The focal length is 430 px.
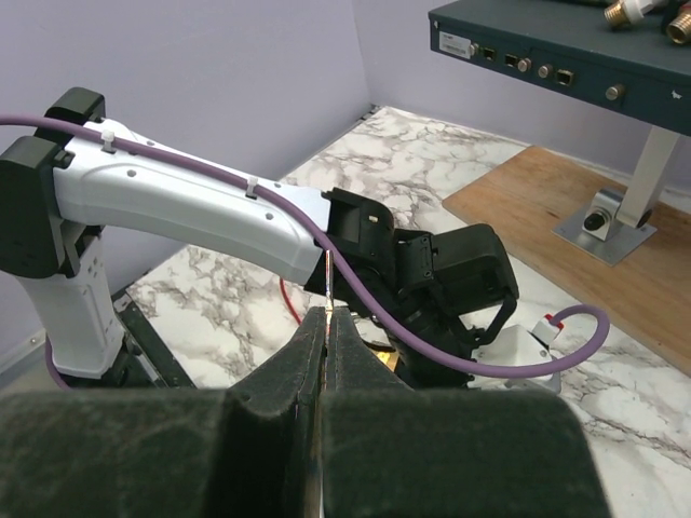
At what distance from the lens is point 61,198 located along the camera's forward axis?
0.882 ft

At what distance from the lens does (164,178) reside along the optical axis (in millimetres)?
276

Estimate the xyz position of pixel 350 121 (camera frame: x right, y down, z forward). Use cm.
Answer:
(0.5, -34.7, 105.0)

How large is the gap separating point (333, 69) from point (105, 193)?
79.0cm

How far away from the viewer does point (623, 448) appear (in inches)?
17.13

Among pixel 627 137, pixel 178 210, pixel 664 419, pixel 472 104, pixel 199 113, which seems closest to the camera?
pixel 178 210

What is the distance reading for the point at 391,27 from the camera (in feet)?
2.867

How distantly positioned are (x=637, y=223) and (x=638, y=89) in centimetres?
27.1

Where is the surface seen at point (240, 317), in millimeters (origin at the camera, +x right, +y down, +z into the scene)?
(-171, 89, 669)

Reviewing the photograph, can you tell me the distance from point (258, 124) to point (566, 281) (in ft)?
2.129

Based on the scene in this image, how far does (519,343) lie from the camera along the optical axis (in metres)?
0.371

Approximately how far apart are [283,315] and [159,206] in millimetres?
394

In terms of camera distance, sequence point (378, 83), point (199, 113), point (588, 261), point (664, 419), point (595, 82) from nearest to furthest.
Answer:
point (595, 82) → point (664, 419) → point (588, 261) → point (199, 113) → point (378, 83)

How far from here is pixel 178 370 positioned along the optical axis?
2.056 feet

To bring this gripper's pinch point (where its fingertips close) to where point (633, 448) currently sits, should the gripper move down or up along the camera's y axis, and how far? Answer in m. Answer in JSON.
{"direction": "down", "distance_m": 0.174}

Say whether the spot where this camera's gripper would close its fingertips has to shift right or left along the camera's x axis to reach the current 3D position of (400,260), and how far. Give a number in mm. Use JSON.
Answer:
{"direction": "right", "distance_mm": 47}

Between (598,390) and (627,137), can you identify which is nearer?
(598,390)

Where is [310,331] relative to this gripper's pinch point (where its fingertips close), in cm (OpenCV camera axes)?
(-0.4, 0.0, -3.1)

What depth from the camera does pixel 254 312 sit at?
2.199 feet

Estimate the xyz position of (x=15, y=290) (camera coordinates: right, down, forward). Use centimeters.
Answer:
(-55.2, 4.9, 69.5)

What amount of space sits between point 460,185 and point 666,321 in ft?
1.254

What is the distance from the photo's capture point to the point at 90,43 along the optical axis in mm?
621

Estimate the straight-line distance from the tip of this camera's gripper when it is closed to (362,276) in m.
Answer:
0.158

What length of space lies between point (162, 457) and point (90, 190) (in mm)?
285

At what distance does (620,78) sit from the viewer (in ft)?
1.099

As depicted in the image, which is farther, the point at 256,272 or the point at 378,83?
the point at 378,83

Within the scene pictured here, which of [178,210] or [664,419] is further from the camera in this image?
[664,419]
